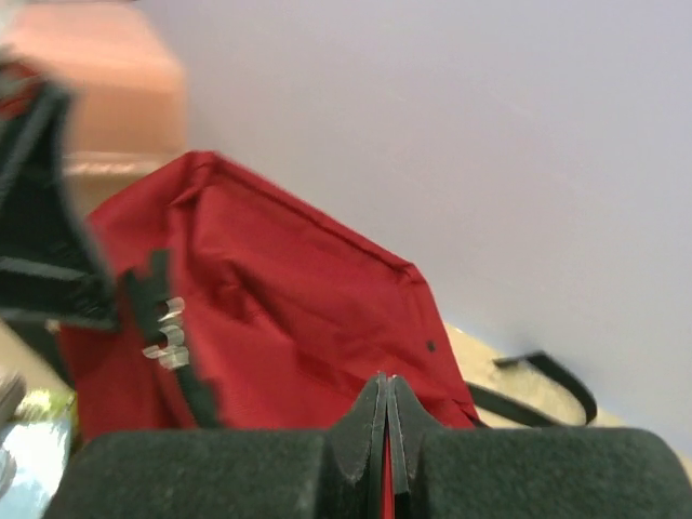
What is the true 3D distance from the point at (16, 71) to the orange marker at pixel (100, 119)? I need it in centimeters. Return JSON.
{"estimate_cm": null}
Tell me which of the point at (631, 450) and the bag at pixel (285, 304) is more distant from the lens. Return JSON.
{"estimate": "bag at pixel (285, 304)"}
